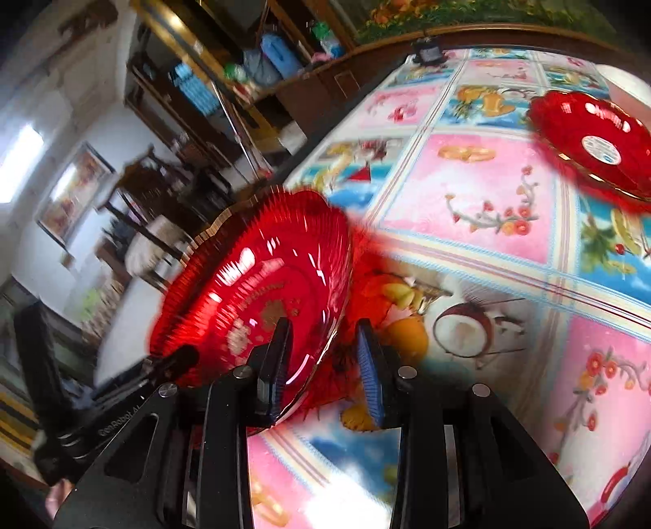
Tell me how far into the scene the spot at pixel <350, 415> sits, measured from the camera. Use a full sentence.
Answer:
Relative to the camera, the spot at pixel <350, 415> sits at a depth of 112mm.
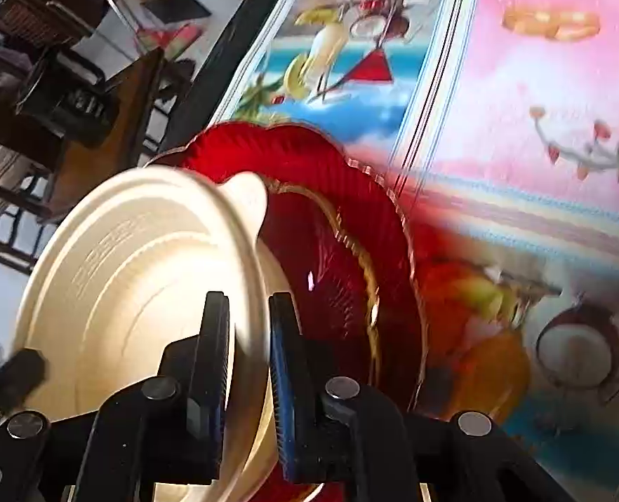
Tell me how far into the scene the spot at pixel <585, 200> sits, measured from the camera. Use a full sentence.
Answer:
Relative to the camera, the spot at pixel <585, 200> sits at a depth of 141mm.
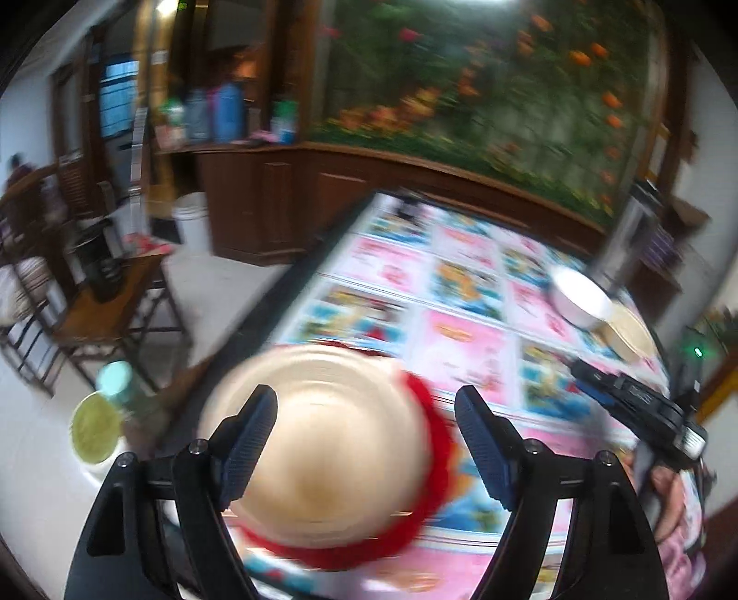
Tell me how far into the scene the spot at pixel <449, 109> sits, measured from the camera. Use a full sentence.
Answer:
Relative to the camera, the spot at pixel <449, 109> sits at a depth of 1008mm.
